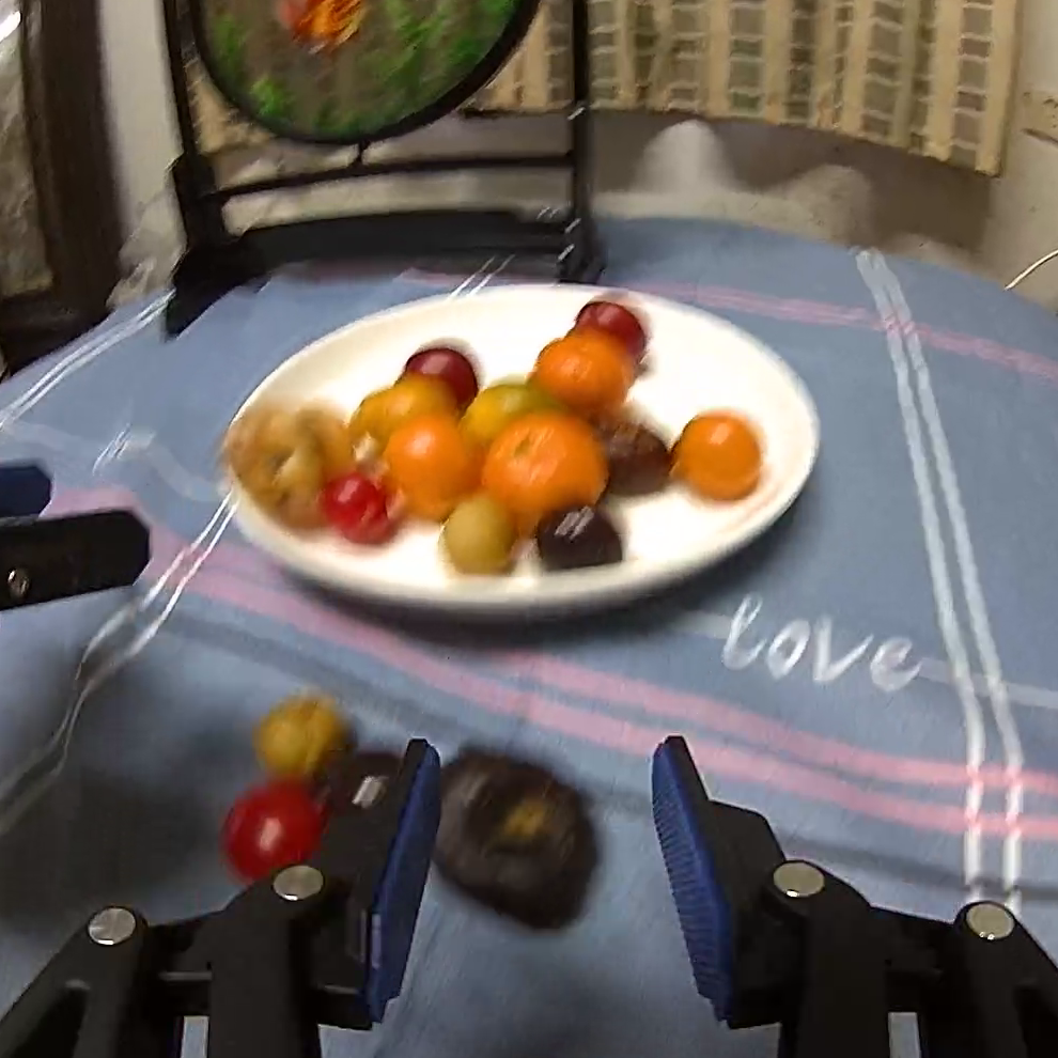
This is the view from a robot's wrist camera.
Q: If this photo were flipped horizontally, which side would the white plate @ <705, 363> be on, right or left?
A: left
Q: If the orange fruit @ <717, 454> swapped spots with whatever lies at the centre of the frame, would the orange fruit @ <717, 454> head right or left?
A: left
